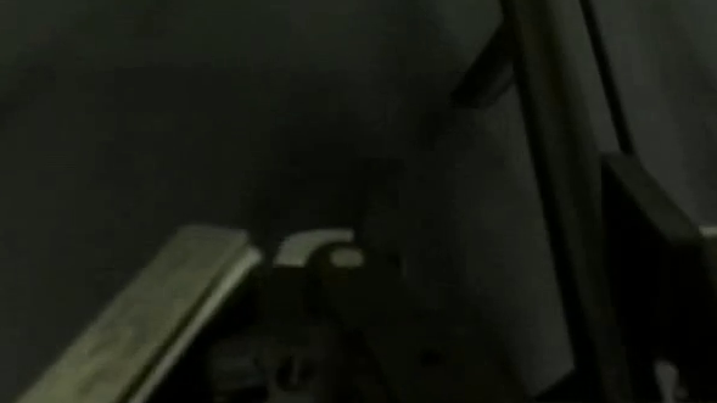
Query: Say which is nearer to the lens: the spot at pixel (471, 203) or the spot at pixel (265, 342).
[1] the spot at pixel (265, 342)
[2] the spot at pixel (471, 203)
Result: [1]
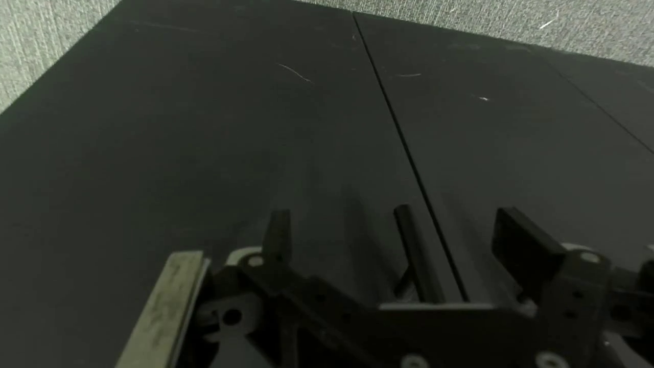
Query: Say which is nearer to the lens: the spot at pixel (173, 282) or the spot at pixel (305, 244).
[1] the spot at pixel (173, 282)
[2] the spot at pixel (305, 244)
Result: [1]
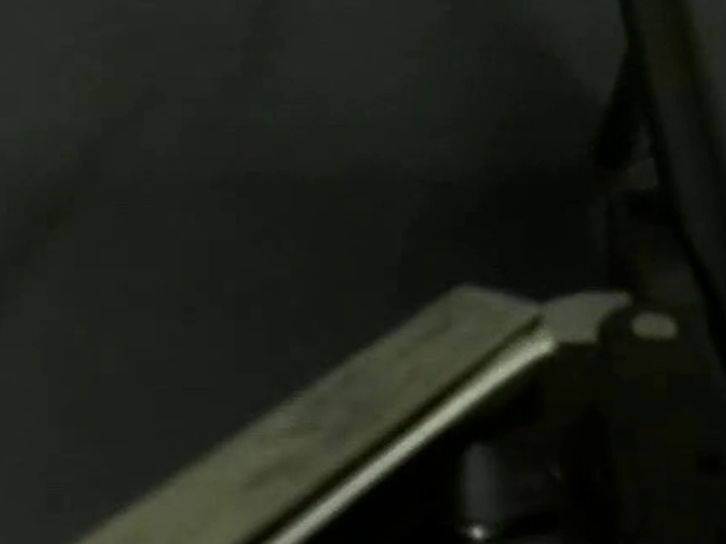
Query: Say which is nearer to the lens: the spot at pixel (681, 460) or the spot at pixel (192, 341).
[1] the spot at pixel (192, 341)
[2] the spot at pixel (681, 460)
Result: [2]
